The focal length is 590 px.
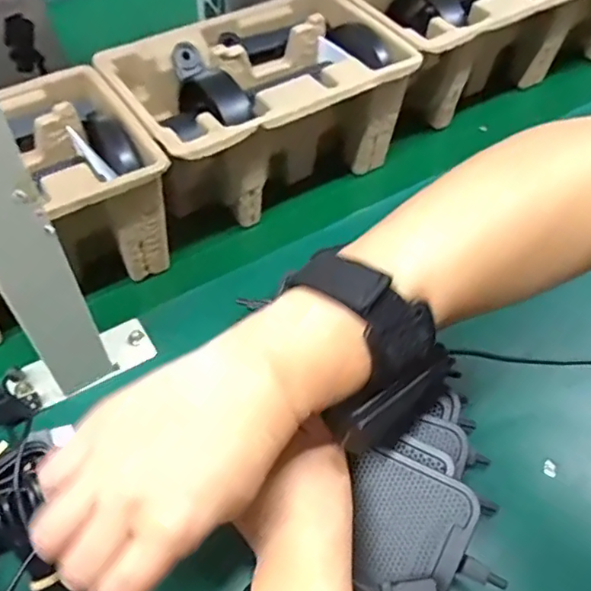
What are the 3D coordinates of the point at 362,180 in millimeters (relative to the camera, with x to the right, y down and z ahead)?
(64, -108, 579)

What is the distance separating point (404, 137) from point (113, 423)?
448mm

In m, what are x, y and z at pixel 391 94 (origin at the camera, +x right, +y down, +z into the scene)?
(0.081, -0.166, 0.515)

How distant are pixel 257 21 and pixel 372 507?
0.42 metres

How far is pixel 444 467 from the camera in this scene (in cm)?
33.1

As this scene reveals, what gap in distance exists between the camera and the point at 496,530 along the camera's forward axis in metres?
0.40

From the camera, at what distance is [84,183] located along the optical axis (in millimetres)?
393

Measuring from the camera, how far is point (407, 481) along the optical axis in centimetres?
33.1

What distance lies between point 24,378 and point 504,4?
0.50m

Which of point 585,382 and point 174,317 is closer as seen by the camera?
point 585,382

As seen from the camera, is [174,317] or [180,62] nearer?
[174,317]

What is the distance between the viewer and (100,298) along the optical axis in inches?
18.45

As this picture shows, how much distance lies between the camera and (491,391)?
1.381 feet

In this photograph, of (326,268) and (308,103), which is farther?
(308,103)

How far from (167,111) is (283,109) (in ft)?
0.40

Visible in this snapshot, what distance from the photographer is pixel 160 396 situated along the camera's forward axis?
0.26m

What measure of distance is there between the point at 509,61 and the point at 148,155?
437 mm

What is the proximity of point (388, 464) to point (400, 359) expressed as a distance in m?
0.10

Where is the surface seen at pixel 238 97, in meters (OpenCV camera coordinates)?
(-0.044, -0.150, 0.471)

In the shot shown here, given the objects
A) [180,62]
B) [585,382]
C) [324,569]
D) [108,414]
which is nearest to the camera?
[108,414]

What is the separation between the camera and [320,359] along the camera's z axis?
0.26 meters

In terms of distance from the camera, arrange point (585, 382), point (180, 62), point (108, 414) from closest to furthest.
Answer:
point (108, 414), point (585, 382), point (180, 62)

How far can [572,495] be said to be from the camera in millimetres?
406
